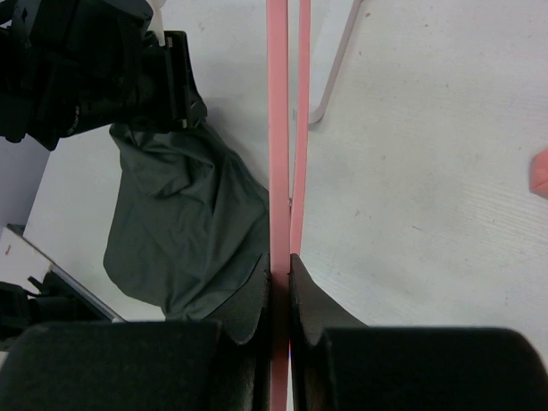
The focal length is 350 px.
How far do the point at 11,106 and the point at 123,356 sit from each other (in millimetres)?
274

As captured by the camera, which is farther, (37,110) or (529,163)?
(529,163)

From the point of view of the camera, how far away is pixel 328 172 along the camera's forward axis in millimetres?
402

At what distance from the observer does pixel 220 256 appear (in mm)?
431

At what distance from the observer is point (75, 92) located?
263 mm

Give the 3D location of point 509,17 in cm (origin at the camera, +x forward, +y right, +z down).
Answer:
(33.0, 22.7, -18.2)

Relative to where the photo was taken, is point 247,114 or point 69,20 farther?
point 247,114

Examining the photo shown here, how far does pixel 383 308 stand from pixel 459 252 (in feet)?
0.299

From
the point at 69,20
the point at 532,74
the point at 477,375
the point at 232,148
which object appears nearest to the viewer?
the point at 477,375

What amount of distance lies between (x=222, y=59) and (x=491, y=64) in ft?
1.133

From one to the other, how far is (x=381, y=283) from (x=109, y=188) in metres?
0.471

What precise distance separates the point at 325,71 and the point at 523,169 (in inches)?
8.92

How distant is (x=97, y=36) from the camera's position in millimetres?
248

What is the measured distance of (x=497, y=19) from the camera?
1.099ft

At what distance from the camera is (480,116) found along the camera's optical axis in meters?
0.330

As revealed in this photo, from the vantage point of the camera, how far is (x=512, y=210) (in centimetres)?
30.5

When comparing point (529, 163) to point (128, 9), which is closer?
point (128, 9)

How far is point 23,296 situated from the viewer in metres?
0.506

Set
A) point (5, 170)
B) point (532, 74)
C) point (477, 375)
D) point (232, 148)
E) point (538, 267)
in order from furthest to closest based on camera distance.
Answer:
point (5, 170) > point (232, 148) > point (532, 74) > point (538, 267) > point (477, 375)

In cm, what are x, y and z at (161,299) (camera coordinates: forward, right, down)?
(47.6, -15.2, 12.7)

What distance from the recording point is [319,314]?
0.086 metres

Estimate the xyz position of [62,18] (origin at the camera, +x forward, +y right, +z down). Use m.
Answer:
(0.228, -0.136, -0.120)

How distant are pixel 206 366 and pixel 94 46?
0.910 ft
